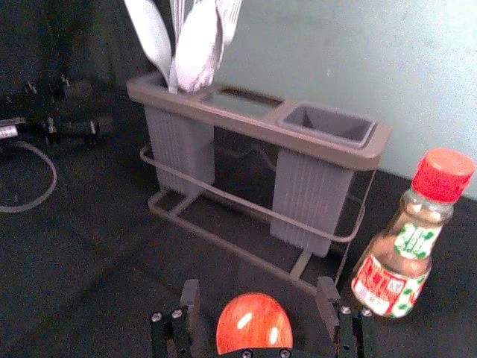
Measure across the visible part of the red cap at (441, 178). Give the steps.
Physical size ~ 3.7 cm
Edge pixels: (433, 199), (454, 151)
Apparent size = sqrt((454 - 433)**2 + (199 - 151)**2) = 52 px
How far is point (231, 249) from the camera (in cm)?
32.5
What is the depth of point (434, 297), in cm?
29.5
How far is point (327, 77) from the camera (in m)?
0.736
